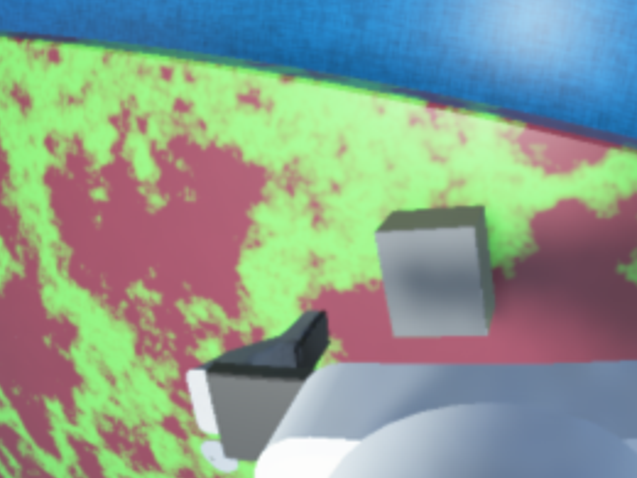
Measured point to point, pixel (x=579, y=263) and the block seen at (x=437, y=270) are 0.064 metres apart.
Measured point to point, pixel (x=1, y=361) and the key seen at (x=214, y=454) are 0.239 metres apart.
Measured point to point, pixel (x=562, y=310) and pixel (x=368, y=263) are 0.093 metres apart.
